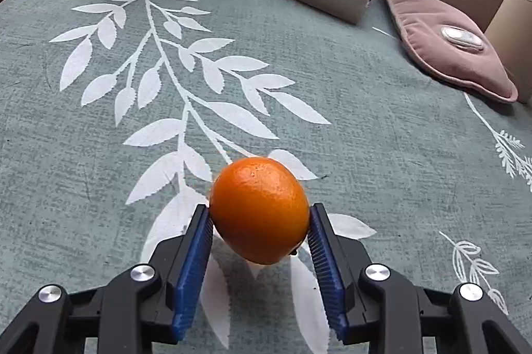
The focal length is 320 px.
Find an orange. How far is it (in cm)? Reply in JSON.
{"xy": [259, 209], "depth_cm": 10.4}
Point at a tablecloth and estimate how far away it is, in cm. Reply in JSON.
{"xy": [4, 152], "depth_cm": 12.9}
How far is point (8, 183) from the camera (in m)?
0.120
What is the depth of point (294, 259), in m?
0.137
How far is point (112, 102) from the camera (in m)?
0.173
